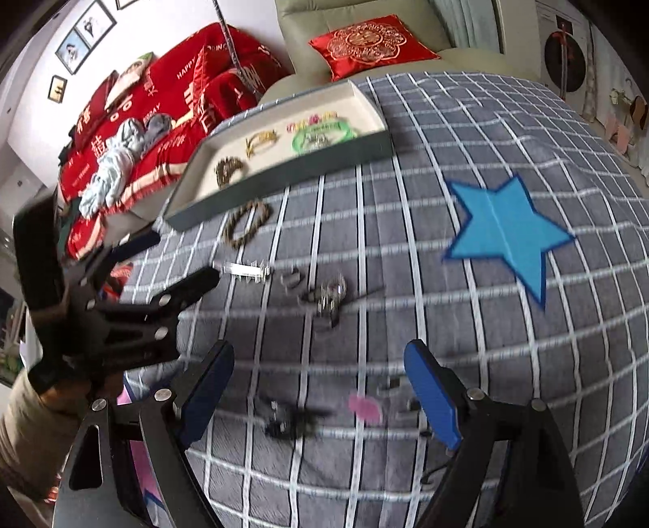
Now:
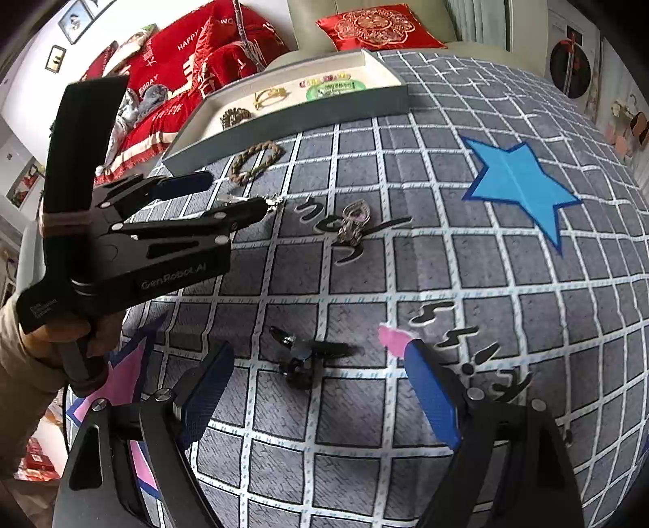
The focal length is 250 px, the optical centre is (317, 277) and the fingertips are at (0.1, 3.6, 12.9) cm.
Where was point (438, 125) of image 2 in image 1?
[423, 168]
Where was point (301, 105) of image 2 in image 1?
[283, 164]
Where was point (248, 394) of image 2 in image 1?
[247, 443]
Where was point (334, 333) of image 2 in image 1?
[312, 399]
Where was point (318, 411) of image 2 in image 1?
[300, 459]
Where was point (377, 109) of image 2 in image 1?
[361, 156]
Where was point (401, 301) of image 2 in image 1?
[370, 374]
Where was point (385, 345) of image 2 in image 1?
[354, 411]
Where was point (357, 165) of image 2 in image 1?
[339, 228]
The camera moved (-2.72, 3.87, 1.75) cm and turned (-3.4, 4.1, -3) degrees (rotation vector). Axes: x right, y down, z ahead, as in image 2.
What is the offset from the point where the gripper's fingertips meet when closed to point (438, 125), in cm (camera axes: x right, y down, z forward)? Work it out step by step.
In image 1: (423, 168)
Lens distortion: too large to triangulate
Depth by eye ≈ 19.2 cm
Right of the camera ≈ 12.0 cm
Down from the camera ≈ -15.0 cm
Offset = (right, down, depth) - fingertips = (12.0, -15.0, 19.2) - (0.1, 3.6, 12.9) = (11.9, -18.6, 6.3) cm
Between the fingers? no
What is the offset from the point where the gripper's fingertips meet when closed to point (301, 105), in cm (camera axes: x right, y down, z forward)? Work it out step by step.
In image 1: (283, 164)
Lens distortion: too large to triangulate
Depth by eye ≈ 20.1 cm
Right of the camera ≈ -1.6 cm
Down from the camera ≈ -16.7 cm
Offset = (right, down, depth) - fingertips = (-1.6, -16.7, 20.1) - (0.1, 3.6, 12.9) = (-1.7, -20.3, 7.2) cm
Between the fingers? no
